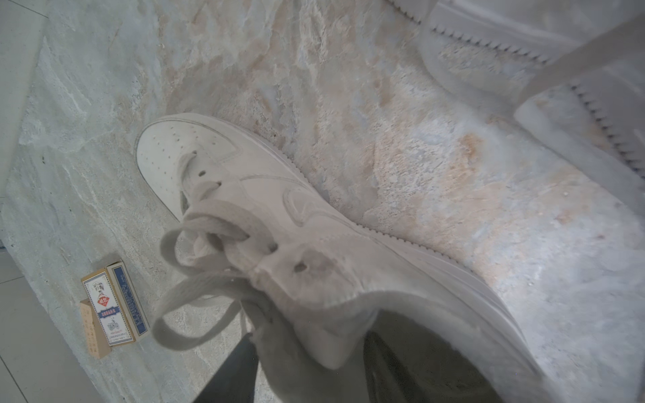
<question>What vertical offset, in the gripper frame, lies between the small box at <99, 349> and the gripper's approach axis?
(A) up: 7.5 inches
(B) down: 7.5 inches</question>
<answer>(B)</answer>
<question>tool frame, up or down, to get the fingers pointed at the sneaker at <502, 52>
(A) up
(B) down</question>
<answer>(A)</answer>
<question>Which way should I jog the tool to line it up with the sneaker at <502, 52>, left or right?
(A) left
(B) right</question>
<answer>(B)</answer>
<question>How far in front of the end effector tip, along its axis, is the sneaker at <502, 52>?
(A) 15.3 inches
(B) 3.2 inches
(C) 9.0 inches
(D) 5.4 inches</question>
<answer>(B)</answer>
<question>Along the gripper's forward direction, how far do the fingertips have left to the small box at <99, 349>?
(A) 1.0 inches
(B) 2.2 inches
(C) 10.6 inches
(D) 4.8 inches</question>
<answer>(D)</answer>
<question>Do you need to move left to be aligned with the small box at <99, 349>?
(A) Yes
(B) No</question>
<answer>(A)</answer>
